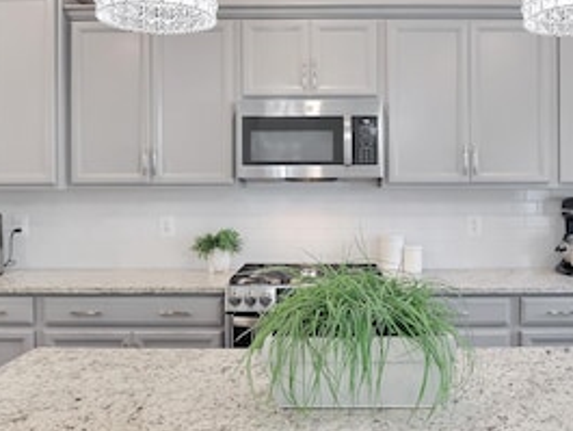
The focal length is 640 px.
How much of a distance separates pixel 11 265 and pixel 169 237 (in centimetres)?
89

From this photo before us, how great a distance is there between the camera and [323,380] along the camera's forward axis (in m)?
1.27

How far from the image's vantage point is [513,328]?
2.97 m

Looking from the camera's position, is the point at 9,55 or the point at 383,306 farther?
the point at 9,55

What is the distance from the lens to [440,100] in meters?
3.24

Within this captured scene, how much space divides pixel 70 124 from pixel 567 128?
2566 millimetres

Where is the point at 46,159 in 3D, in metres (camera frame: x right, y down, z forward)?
(-1.20, -0.29, 3.28)

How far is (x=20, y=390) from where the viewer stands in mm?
1446

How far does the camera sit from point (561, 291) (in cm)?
292

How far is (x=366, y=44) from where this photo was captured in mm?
3244

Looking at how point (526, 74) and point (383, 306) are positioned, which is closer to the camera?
point (383, 306)

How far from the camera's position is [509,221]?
3.52 m

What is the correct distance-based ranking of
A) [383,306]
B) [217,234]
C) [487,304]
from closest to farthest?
[383,306] → [487,304] → [217,234]

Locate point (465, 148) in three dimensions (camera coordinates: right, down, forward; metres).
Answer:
(0.93, -0.35, 3.23)

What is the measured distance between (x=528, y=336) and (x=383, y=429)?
205 cm

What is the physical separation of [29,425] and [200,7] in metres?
0.93

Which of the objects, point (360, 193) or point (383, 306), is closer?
point (383, 306)

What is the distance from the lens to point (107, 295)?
3.06m

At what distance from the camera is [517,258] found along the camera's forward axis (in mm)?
3521

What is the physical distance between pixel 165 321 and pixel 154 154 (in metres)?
0.86

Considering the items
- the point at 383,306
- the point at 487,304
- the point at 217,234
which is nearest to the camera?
the point at 383,306

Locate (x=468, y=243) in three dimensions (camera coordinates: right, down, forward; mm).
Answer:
(1029, 155, 3538)

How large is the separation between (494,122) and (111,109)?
77.6 inches
